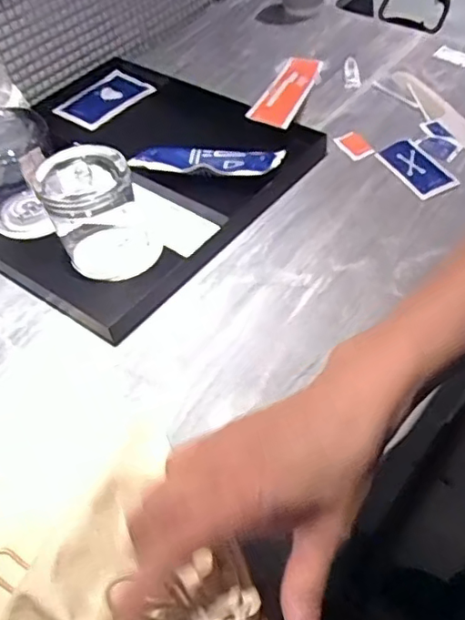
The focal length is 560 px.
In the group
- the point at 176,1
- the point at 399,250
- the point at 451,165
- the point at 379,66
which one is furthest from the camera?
the point at 176,1

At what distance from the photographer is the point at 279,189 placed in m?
0.580

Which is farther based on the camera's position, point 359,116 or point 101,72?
point 101,72

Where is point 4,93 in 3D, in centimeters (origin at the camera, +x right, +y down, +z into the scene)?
(-22.8, -21.2, 62.5)

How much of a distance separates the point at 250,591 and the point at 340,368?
11.9cm

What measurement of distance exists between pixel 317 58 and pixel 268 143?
24.1 centimetres

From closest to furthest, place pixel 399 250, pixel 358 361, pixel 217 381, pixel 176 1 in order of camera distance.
1. pixel 358 361
2. pixel 217 381
3. pixel 399 250
4. pixel 176 1

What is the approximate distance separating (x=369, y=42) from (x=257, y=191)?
0.389 metres

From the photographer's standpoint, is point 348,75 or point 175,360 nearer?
point 175,360

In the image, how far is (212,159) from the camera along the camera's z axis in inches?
23.82

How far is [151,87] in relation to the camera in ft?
2.476

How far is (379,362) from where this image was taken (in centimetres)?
27.1

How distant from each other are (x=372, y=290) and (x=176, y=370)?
183 millimetres

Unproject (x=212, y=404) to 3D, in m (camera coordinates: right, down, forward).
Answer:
(-0.015, 0.074, 0.425)

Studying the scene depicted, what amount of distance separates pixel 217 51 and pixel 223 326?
0.507 meters

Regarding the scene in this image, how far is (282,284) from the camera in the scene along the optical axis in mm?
503

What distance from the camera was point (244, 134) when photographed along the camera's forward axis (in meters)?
0.619

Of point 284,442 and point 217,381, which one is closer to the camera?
point 284,442

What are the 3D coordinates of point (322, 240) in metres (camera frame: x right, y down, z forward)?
(0.085, -0.062, 0.537)

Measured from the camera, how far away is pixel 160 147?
2.050ft

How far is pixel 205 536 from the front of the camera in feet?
0.741

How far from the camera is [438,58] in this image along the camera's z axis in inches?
29.41

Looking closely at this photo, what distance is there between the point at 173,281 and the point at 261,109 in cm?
24.3
